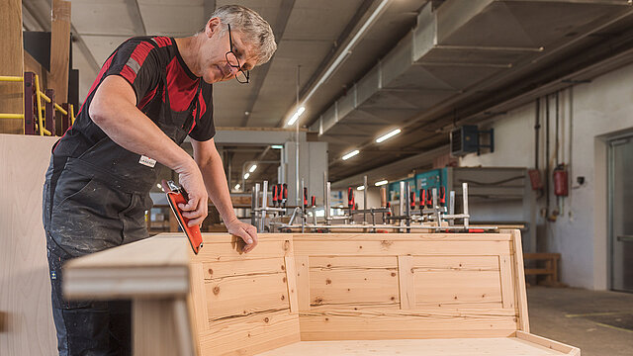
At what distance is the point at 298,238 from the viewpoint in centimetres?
228

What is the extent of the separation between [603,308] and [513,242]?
15.4 ft

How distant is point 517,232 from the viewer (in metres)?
2.45

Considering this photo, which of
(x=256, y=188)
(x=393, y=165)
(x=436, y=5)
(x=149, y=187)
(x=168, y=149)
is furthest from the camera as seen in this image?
(x=393, y=165)

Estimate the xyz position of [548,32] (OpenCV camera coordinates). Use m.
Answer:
(2.32, -1.46, 5.21)

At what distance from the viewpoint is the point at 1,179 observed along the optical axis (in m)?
2.02

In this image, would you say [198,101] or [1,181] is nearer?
[198,101]

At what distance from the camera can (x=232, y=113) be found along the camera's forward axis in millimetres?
10984

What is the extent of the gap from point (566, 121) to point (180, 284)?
900 cm

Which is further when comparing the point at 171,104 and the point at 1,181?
the point at 1,181

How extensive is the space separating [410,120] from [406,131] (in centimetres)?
191

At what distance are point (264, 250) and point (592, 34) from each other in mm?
6456

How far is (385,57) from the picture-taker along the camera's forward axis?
7500 millimetres

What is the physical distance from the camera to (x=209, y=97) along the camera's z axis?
68.7 inches

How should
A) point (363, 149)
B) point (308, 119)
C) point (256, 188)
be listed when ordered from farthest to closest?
point (363, 149), point (308, 119), point (256, 188)

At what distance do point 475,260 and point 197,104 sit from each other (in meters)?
1.50

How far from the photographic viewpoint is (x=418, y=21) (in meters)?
6.23

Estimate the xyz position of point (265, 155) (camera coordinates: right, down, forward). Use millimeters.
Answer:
(-1438, -628, 14719)

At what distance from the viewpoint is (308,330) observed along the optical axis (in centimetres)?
223

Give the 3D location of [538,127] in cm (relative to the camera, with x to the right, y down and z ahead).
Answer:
(385, -88, 905)

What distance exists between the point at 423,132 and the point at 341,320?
11129mm

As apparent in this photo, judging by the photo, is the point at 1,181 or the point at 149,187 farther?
the point at 1,181

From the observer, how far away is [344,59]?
21.4ft
